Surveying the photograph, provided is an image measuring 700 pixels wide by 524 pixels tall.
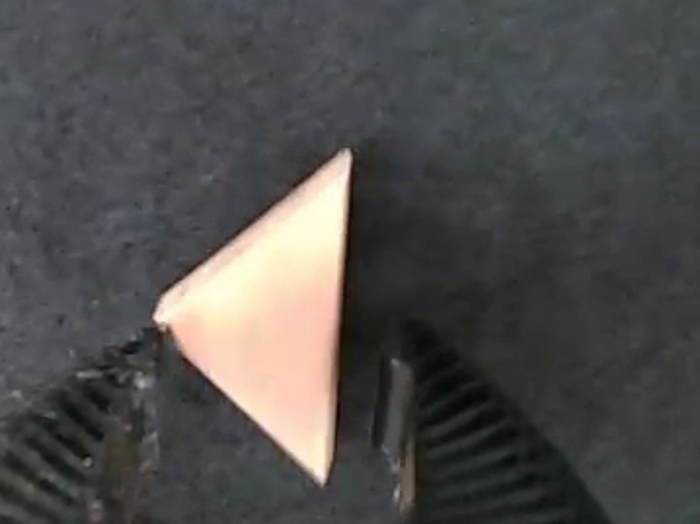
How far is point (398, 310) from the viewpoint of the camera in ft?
0.42

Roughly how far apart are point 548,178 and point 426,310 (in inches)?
0.97

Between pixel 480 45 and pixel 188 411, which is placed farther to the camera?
pixel 188 411

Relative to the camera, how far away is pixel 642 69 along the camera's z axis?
0.12 metres

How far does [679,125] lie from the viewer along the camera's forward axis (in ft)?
0.39

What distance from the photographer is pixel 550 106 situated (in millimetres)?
116

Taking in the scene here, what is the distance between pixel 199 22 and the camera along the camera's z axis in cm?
10.7

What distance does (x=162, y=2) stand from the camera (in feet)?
0.35

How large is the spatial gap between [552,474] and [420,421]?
16mm

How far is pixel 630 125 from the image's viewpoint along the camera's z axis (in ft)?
0.39

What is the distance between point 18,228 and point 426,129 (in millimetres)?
57

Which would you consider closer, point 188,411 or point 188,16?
point 188,16

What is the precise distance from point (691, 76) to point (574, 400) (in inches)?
1.92

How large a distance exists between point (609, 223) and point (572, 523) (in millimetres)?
44

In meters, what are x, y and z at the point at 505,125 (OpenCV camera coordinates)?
(0.020, -0.018, 0.117)

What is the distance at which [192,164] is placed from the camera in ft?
0.38

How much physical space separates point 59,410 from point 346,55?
0.06 metres

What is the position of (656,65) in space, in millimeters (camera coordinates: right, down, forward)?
(37, -24, 115)

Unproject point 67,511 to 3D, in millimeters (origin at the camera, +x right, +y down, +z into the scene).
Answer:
(-29, 26, 90)

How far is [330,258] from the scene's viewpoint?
0.366 feet
